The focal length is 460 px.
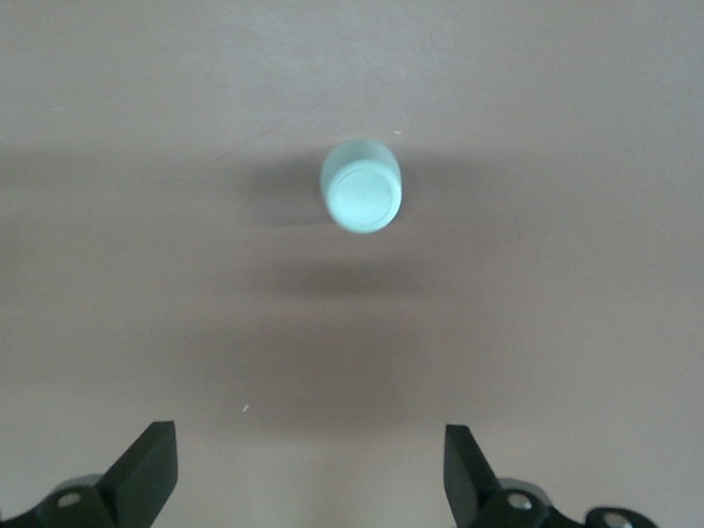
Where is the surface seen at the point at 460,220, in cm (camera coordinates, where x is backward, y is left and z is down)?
(-43.8, -10.4, -4.2)

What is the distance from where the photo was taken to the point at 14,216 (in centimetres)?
42.6

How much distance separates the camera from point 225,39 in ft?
1.25

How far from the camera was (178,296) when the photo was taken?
456mm

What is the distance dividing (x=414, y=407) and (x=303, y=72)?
362 mm

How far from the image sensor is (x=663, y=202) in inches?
17.20

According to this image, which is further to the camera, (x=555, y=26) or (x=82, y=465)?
(x=82, y=465)

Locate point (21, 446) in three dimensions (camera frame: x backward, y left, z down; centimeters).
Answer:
(-51.2, 38.1, 21.1)

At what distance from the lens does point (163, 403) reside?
19.58 inches

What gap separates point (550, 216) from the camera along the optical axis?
439mm

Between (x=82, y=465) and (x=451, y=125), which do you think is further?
(x=82, y=465)

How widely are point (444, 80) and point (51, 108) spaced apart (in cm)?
34.6

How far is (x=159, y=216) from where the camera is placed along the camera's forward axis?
43.0 cm

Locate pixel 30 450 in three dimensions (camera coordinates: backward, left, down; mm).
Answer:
(-515, 373, 217)

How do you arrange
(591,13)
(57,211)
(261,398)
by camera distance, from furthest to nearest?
(261,398)
(57,211)
(591,13)

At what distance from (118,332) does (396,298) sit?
0.29 meters

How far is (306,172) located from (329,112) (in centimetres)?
5.7

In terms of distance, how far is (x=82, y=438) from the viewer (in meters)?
0.51

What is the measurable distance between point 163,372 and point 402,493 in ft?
1.04

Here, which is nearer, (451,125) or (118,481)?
(118,481)

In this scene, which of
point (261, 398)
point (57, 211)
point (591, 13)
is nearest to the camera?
point (591, 13)

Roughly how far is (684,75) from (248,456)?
579mm

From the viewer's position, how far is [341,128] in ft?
1.34
